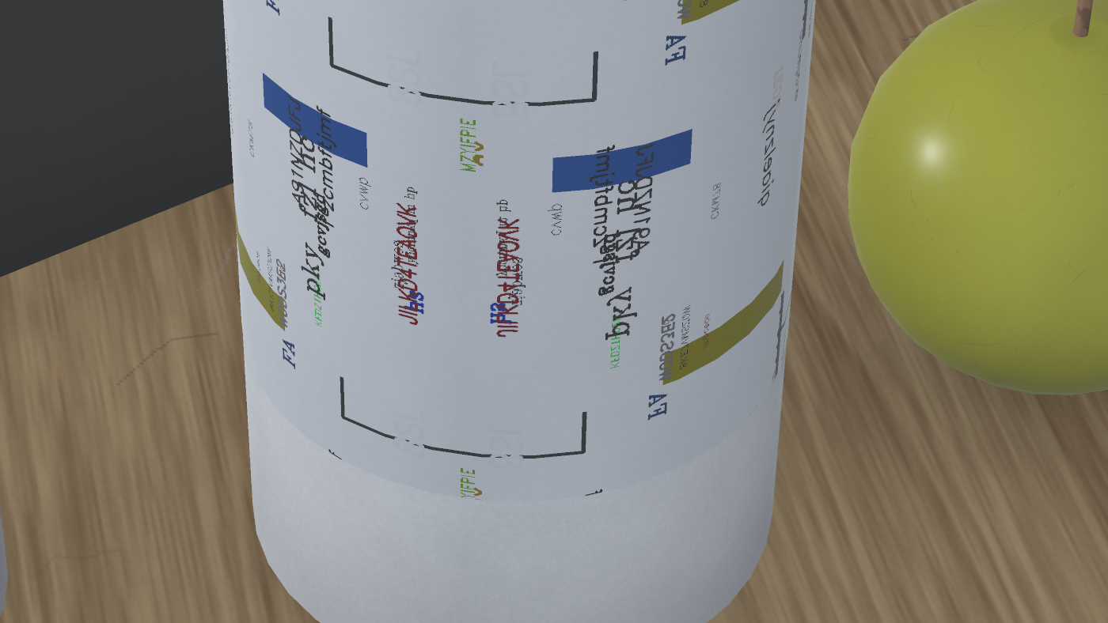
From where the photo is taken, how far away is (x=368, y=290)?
19.03 inches

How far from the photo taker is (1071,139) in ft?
1.77

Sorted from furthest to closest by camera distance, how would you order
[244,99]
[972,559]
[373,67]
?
[972,559] → [244,99] → [373,67]

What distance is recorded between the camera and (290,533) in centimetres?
53.3

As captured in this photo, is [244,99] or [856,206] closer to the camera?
[244,99]

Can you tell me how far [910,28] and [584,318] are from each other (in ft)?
0.68

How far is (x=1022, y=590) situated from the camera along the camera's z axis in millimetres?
547

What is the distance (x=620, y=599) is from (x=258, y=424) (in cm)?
6.4

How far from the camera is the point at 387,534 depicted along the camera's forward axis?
0.51 metres

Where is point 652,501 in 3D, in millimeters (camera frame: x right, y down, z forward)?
(15, 29, 511)

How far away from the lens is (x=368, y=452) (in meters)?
0.51

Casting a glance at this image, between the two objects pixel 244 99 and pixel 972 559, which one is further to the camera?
pixel 972 559

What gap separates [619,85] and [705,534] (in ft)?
0.32

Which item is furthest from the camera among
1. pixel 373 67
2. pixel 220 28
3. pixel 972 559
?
pixel 220 28

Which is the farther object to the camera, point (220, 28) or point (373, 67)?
point (220, 28)

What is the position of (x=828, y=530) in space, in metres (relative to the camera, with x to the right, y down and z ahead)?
(0.046, 0.037, 0.557)

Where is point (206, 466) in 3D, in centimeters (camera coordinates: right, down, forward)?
(-5.9, 2.6, 56.6)

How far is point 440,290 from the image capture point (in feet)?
1.57

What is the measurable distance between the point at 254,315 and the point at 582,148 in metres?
0.08

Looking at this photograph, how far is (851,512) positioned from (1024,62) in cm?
8.1

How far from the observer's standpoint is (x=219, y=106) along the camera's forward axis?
2.010 ft

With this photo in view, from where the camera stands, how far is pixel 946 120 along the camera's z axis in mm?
549

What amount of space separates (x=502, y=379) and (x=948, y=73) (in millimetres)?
111
